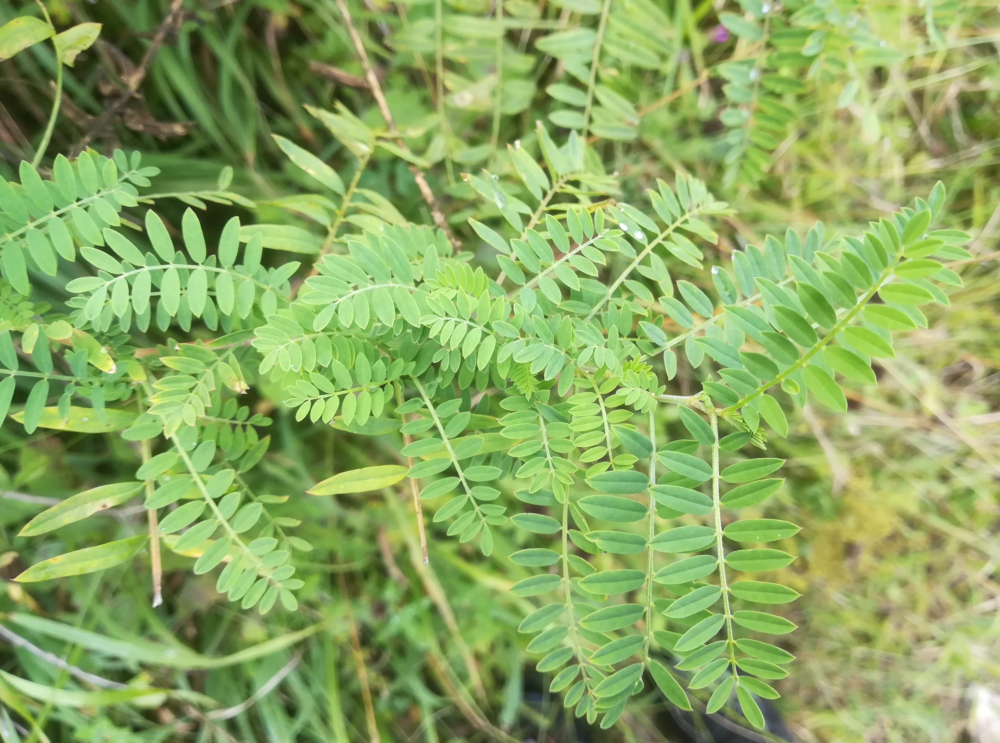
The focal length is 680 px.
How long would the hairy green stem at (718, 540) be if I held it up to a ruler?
approx. 3.2 inches
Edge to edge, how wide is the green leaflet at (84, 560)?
approx. 0.4 inches
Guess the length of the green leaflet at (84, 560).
approx. 2.1 inches
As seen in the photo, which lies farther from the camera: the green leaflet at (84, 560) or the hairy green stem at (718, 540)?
the green leaflet
